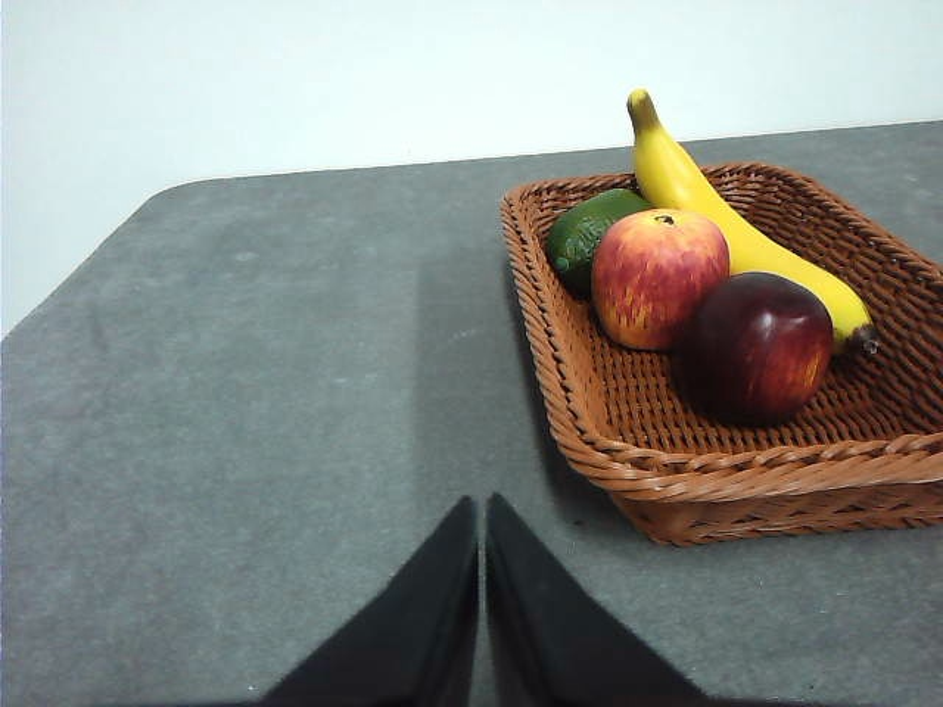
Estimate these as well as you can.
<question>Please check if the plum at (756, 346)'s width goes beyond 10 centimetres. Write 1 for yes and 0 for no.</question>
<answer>0</answer>
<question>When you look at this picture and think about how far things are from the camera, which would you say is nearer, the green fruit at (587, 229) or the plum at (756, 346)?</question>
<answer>The plum.</answer>
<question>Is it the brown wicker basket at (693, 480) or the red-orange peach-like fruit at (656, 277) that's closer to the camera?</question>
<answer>The brown wicker basket.</answer>
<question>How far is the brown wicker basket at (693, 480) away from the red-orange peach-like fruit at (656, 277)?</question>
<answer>13.8 centimetres.</answer>
